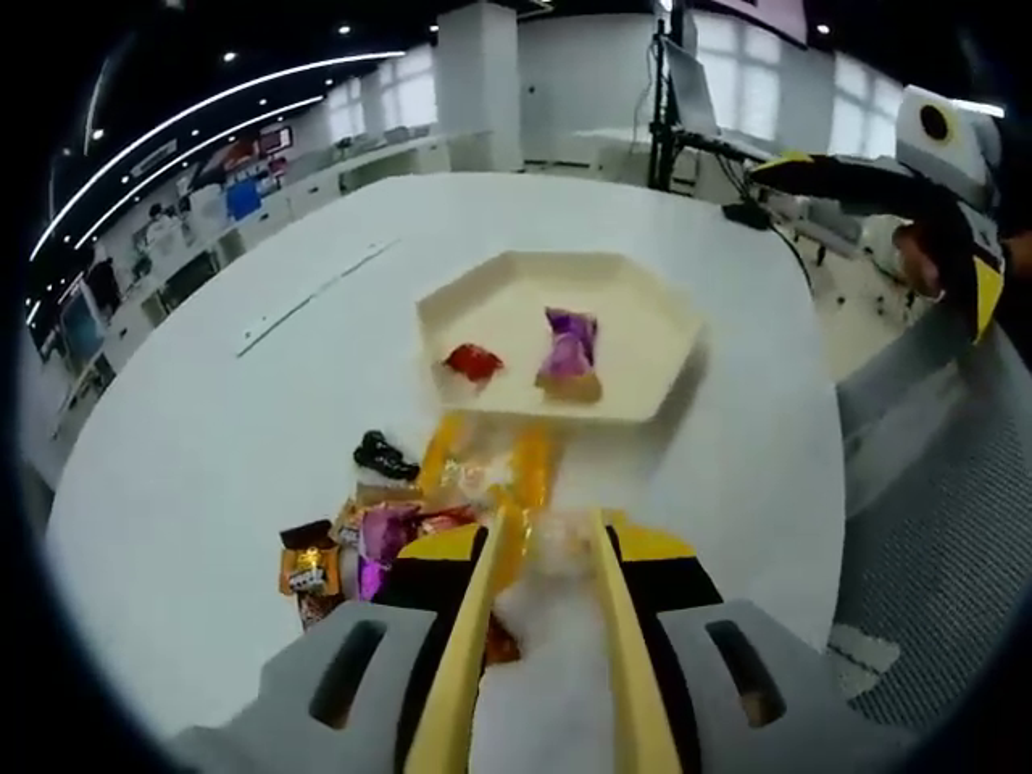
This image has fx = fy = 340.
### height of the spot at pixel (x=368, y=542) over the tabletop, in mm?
About 27 mm

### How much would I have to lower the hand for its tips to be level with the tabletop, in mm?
About 48 mm

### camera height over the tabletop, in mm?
About 172 mm

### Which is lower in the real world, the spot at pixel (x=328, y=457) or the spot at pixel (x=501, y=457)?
The spot at pixel (x=328, y=457)

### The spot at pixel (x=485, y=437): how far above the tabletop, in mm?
About 22 mm

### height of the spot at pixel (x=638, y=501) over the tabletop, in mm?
About 0 mm

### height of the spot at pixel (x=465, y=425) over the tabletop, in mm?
About 23 mm

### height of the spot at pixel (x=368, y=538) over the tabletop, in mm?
About 27 mm

